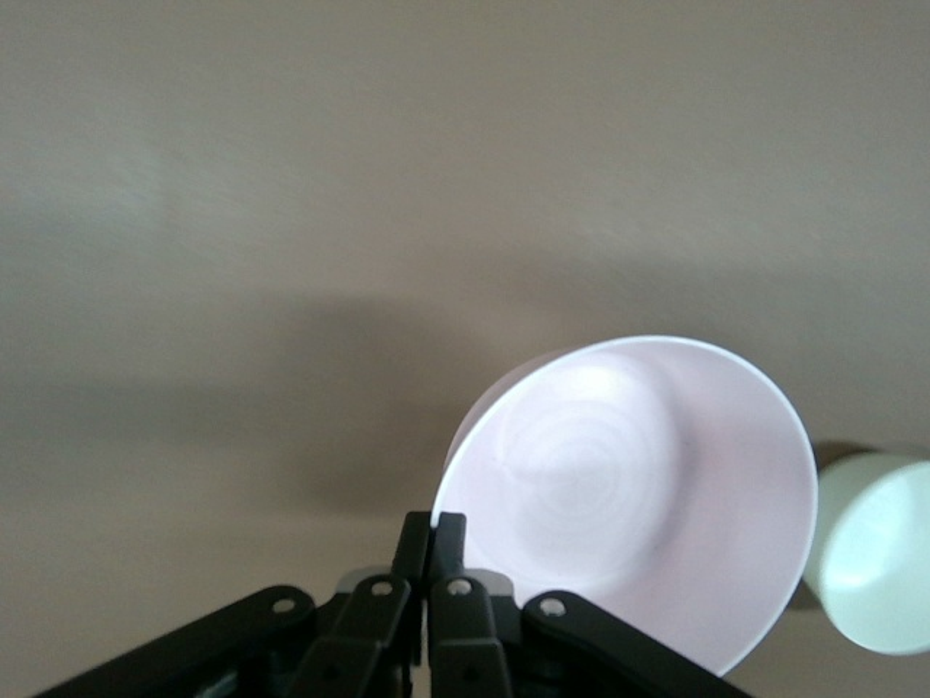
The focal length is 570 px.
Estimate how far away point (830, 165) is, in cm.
30.7
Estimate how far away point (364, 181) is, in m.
0.281
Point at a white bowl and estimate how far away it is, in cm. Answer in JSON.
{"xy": [872, 553], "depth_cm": 31.8}
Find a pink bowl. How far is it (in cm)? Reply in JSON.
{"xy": [640, 496], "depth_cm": 20.0}
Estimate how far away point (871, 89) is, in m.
0.302
